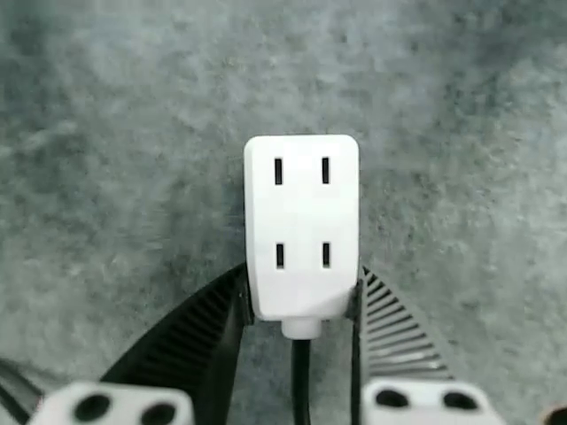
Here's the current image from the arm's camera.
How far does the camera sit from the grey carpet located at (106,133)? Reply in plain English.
Approximately 13.7 cm.

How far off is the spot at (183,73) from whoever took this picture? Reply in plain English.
Close to 12.7 cm.

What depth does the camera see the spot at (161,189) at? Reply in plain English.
Somewhere near 14.1 cm.

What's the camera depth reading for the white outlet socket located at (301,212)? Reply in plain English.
It's about 11.0 cm away.

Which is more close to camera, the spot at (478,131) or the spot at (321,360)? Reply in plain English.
Should be the spot at (478,131).

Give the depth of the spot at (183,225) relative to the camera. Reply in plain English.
Roughly 14.4 cm.

